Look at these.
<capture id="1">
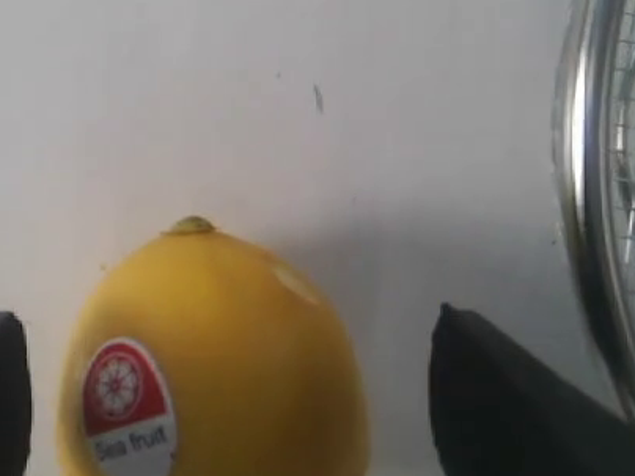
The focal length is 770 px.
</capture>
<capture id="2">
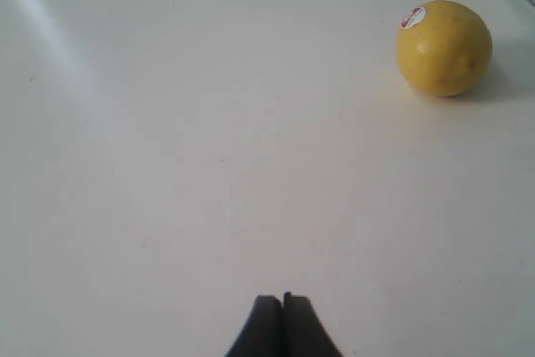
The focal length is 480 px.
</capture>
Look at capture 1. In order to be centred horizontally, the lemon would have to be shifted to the right.
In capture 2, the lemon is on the right.
